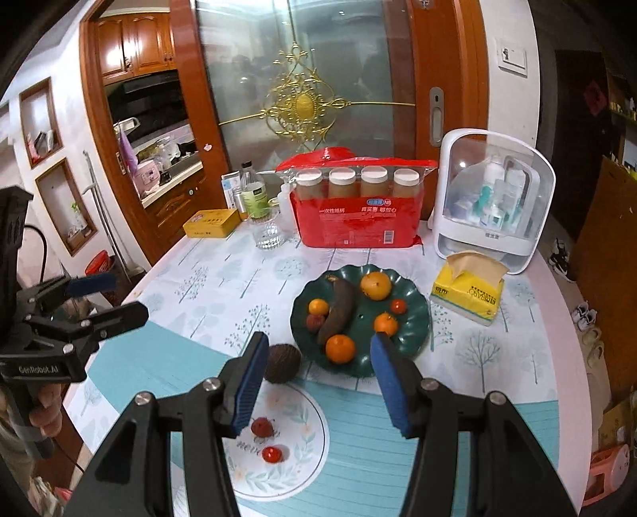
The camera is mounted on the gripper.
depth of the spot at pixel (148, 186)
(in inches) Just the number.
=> 48
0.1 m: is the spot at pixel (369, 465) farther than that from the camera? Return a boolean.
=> true
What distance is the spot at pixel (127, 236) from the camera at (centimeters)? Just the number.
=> 122
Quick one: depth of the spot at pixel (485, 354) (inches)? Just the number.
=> 13
